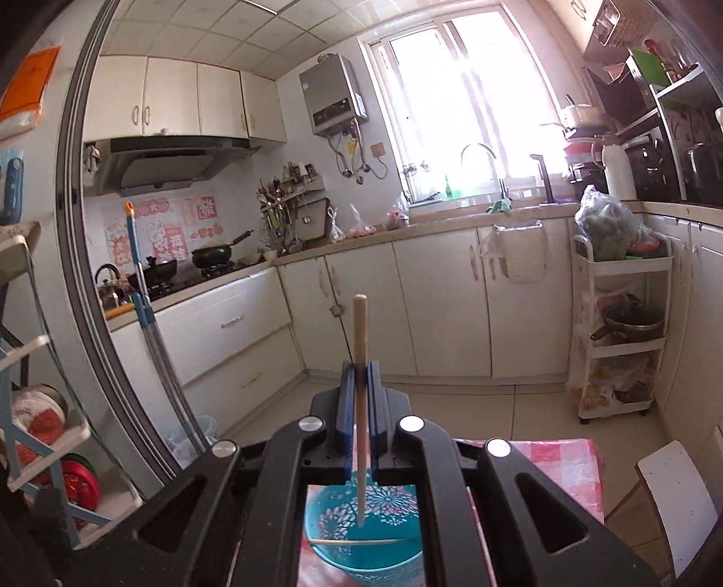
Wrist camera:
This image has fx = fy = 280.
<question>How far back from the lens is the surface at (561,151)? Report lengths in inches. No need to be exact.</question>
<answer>Roughly 37 inches.</answer>
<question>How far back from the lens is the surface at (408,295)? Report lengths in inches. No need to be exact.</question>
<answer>Roughly 48 inches.</answer>
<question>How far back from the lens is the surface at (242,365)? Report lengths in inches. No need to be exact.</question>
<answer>Roughly 51 inches.</answer>
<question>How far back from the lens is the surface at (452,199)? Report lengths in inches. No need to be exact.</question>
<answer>Roughly 59 inches.</answer>
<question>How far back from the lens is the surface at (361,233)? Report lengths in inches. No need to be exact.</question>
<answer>Roughly 56 inches.</answer>
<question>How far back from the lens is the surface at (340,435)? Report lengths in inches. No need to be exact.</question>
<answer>Roughly 3 inches.</answer>
